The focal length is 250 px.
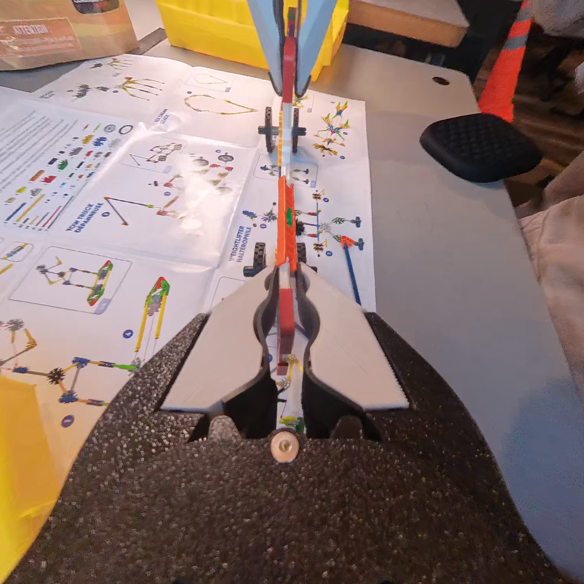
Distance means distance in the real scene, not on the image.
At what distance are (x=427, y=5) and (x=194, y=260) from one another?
30.17 inches

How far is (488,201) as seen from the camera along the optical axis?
0.313 m

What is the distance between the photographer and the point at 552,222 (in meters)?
0.277

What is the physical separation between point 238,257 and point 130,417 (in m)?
0.177

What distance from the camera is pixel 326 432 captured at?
16.2 centimetres

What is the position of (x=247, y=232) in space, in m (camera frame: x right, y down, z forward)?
(-0.044, -0.059, 0.242)

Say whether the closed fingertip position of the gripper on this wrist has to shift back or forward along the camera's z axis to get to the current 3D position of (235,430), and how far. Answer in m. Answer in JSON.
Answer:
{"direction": "back", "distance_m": 0.095}

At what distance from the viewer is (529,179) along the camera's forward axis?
1.667m

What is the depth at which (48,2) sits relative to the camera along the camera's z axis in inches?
12.24

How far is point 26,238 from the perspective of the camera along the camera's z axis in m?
0.206

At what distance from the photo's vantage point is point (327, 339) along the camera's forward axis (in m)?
0.085

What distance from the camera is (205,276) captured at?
0.211m

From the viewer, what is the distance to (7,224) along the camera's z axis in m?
0.211

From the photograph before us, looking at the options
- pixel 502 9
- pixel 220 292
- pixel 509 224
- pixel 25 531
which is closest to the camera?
pixel 25 531

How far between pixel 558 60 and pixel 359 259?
13.578 feet

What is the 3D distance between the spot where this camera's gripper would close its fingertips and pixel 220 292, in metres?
0.081

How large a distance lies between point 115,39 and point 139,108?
171 mm

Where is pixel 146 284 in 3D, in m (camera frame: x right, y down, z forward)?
(-0.119, -0.006, 0.201)

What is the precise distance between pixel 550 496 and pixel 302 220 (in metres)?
0.281

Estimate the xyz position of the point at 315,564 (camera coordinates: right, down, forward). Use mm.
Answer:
(4, 42, 38)

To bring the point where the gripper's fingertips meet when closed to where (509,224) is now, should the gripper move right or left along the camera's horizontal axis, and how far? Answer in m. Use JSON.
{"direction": "right", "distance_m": 0.263}

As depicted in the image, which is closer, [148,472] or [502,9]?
[148,472]

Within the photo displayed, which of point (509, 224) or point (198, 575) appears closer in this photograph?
point (198, 575)

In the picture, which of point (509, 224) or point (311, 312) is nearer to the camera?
point (311, 312)

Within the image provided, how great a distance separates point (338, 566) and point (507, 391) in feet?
0.747

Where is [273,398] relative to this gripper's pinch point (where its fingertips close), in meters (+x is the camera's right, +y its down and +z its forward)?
(-0.012, 0.087, 0.014)

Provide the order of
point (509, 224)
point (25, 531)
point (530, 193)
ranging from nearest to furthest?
point (25, 531)
point (509, 224)
point (530, 193)
